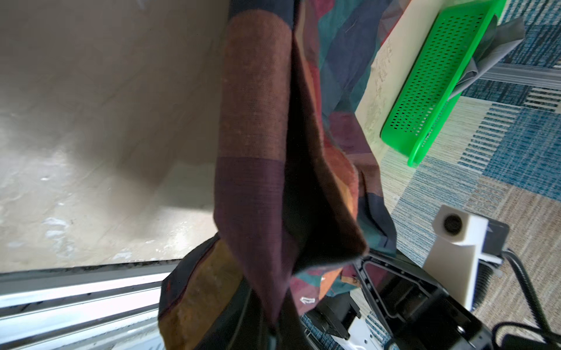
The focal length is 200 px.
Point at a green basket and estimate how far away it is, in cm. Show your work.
Position in the image: (421, 110)
Opposite edges: (415, 61), (457, 82)
Size in the image = √((457 − 415)² + (82 − 61)²) = 47 px
True size ≈ 10.6 cm
Distance from the camera = focal length × true size ÷ size in the image = 200 × 10.6 ÷ 47 = 45.1 cm
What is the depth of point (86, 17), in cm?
9.8
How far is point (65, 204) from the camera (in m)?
0.124
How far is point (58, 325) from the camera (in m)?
0.154
